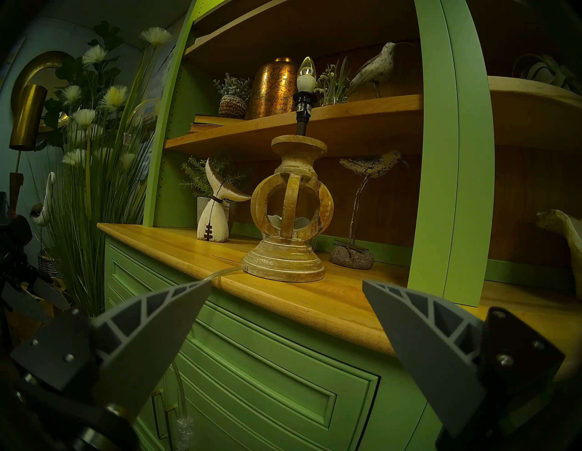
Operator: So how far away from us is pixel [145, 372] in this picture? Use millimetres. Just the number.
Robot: 61
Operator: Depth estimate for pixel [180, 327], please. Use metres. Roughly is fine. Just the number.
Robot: 0.08
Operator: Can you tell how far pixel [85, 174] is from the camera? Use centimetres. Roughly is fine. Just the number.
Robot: 91
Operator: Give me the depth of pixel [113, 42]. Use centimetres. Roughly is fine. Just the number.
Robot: 132
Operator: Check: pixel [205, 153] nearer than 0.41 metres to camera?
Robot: No
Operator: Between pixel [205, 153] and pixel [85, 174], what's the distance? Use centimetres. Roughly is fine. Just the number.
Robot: 68
